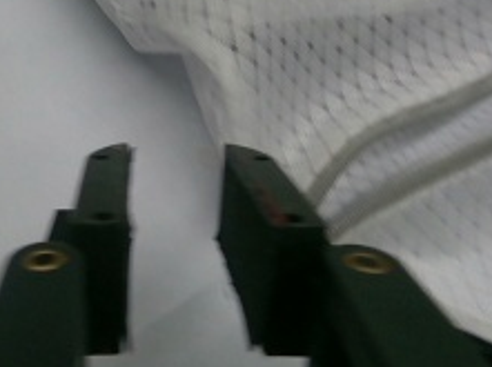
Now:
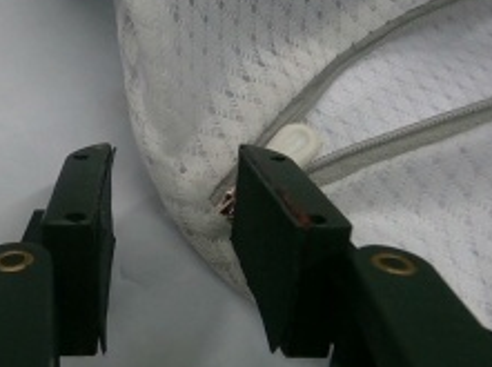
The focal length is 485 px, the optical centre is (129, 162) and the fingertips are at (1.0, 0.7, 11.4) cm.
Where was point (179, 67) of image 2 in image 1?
[258, 130]
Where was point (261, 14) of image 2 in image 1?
[329, 88]
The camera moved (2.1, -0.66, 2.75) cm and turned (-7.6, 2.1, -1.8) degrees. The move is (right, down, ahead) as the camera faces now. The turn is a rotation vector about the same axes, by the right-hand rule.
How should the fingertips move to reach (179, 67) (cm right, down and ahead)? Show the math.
Same point in image 1: (258, 130)
Lens distortion: small
Corrected for the turn = (258, 130) rotated by (7.6, -2.1, 1.8) degrees = (243, 69)
Shift in x = 243 − 179 = 64 px
Pixels from centre = 243 − 129 = 114 px
Depth = (focal length × move right − pixels from centre × move ahead) ÷ shift = (485 × 2.1 − 114 × 2.75) ÷ 64 = (1018.5 − 313.5) ÷ 64 = 705 ÷ 64 = 11.0 cm
Right of the camera = (x − centre x) × depth ÷ focal length = (179 − 129) × 11.0 ÷ 485 = 1.1 cm
Down from the camera = (y − centre y) × depth ÷ focal length = (67 − 162) × 11.0 ÷ 485 = -2.2 cm
From the fingertips = (right, down, depth) − fingertips = (1.1, -2.2, 11.0) − (1.0, 0.7, 11.4) = (0.1, -2.9, -0.4) cm
Between the fingers? no
